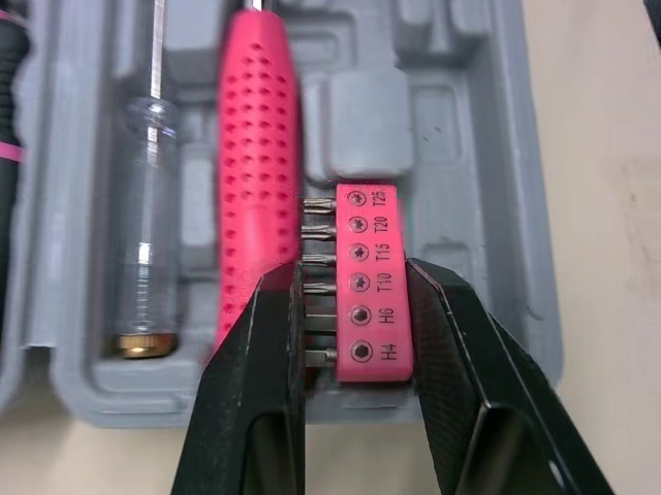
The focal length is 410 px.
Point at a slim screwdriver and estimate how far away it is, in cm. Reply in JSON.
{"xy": [258, 93], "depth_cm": 10.0}
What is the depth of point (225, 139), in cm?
10.0
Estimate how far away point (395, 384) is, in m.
0.091
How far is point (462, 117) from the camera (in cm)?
11.3
